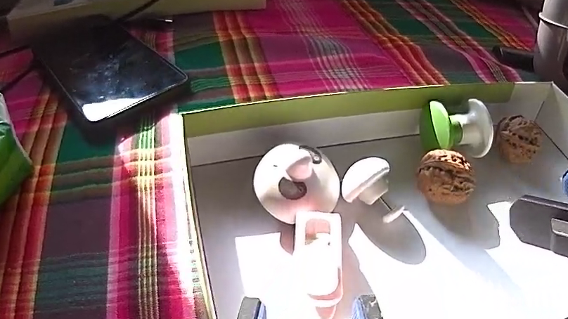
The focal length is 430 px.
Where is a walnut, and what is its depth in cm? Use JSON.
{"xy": [447, 179], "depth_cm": 20.3}
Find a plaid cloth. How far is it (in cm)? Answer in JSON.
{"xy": [68, 306], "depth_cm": 16.4}
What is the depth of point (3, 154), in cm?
18.2
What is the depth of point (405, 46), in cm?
33.6
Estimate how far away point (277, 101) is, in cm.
21.0
